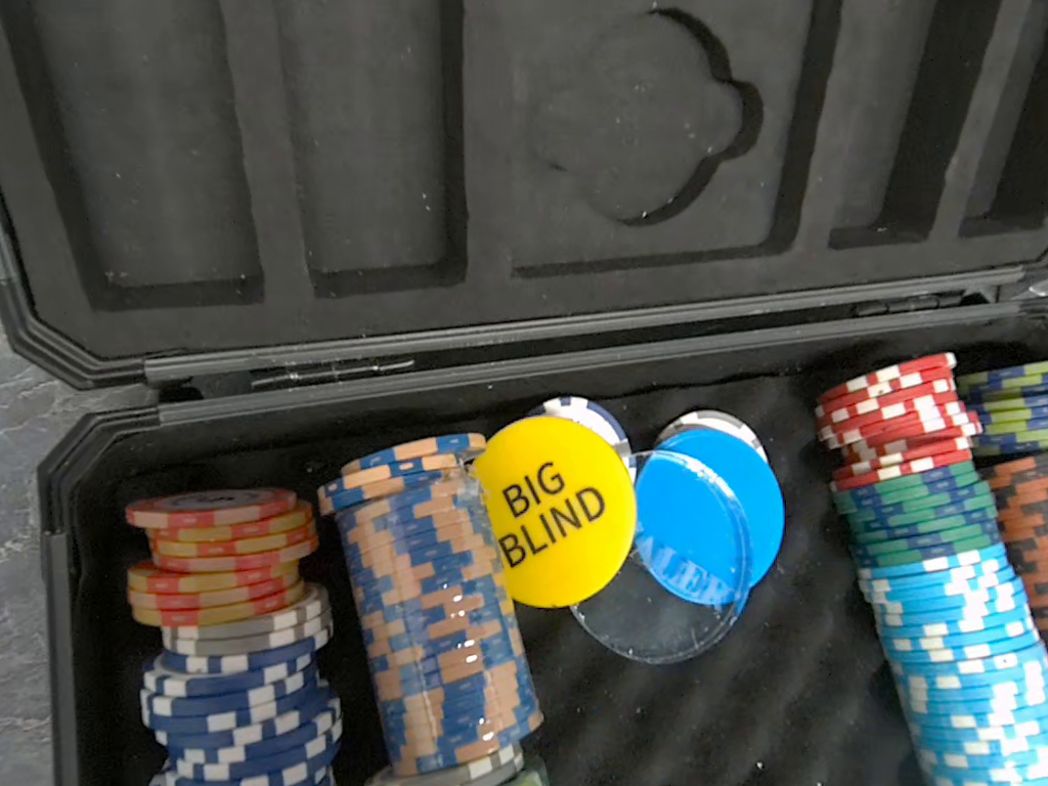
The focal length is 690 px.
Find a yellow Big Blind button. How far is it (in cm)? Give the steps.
Location: (551, 473)
Opposite edges: (536, 418), (588, 598)
Size in the image = sqrt((588 - 536)**2 + (598 - 418)**2) = 187 px
True size ~ 4.5 cm
Depth = focal length * true size / size in the image = 690 * 4.5 / 187 = 16.6 cm
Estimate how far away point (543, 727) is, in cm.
19.8
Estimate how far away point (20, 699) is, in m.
0.189
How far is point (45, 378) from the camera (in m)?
0.212
